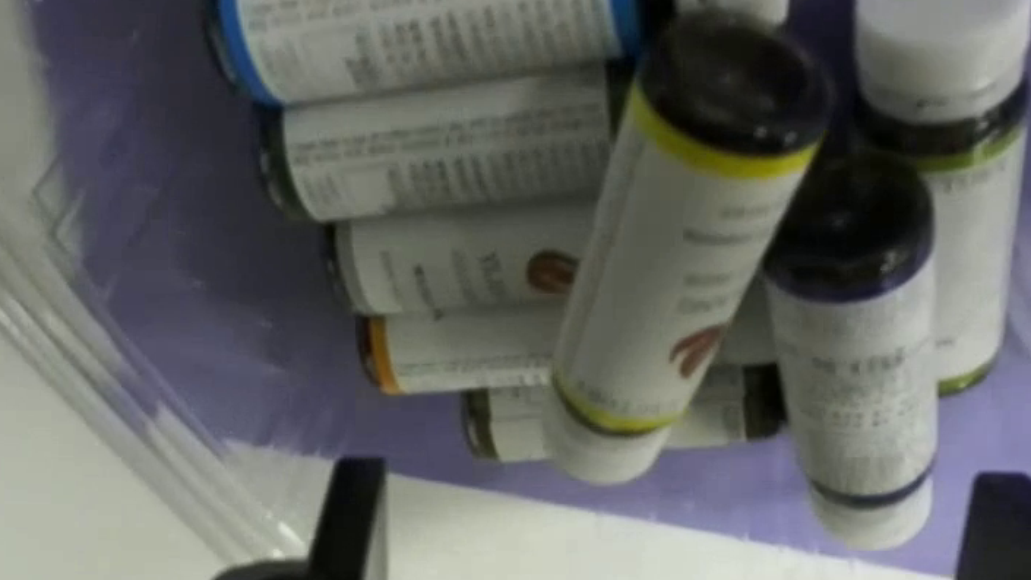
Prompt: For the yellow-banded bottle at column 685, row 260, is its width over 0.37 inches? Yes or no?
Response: Yes

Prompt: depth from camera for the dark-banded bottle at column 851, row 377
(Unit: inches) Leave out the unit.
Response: 6

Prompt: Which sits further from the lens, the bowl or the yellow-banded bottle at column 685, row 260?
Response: bowl

